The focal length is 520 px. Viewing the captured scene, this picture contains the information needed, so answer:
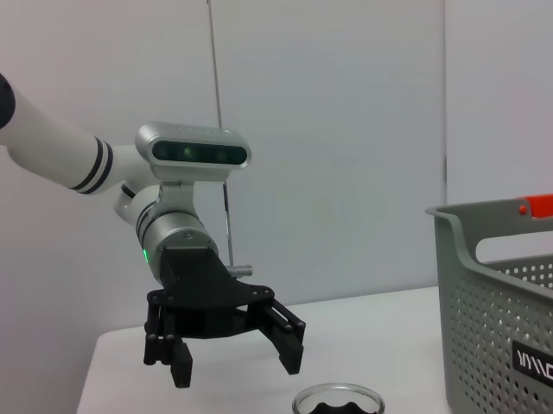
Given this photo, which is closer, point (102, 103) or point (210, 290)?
point (210, 290)

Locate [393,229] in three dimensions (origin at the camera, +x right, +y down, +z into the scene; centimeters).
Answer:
(19.6, 3.7, 92.1)

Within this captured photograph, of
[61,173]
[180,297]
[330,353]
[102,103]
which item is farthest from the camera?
[102,103]

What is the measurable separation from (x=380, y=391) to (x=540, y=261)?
220 mm

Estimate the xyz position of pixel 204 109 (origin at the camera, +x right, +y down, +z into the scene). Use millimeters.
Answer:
(-124, -158, 834)

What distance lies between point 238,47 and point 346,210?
0.323 metres

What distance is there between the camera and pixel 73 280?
0.829 m

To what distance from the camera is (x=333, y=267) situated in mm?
911

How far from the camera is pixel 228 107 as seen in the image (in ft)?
2.757

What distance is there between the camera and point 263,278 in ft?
2.926

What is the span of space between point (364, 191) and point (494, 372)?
0.509 meters

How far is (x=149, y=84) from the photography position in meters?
0.814

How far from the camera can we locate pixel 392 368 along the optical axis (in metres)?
0.627

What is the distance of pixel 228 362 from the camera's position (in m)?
0.681

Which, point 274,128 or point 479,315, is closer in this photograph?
point 479,315

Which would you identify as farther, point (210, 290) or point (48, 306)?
point (48, 306)

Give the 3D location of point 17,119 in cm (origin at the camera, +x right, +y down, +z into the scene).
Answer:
(-24.2, -8.2, 48.5)

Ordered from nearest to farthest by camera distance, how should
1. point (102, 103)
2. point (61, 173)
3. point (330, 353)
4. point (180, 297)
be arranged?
point (180, 297) < point (61, 173) < point (330, 353) < point (102, 103)

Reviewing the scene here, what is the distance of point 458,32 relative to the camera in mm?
874

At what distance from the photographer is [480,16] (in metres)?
0.875

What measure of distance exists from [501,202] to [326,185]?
0.379m

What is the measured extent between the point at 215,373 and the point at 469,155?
0.568m

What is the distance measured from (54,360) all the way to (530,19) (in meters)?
0.965
